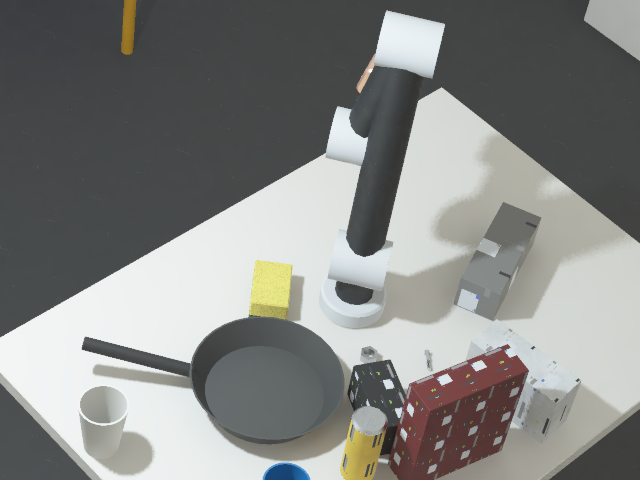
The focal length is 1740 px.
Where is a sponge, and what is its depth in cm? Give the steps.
Position in the image: (270, 289)
Edge pixels: (252, 288), (289, 292)
Size in the image = √((289 − 252)² + (292 − 288)²) = 37 px
True size ≈ 6.0 cm
Distance = focal length × true size ÷ size in the image = 1740 × 6.0 ÷ 37 = 282.2 cm
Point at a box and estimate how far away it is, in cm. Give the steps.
Position in the image: (497, 261)
Edge pixels: (476, 250), (518, 271)
Size in the image = √((518 − 476)² + (271 − 250)²) = 47 px
True size ≈ 7.7 cm
Distance = focal length × true size ÷ size in the image = 1740 × 7.7 ÷ 47 = 285.1 cm
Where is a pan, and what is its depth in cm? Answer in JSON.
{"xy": [254, 377], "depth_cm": 272.6}
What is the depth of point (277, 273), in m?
2.833
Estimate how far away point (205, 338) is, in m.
2.714
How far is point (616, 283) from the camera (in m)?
2.970
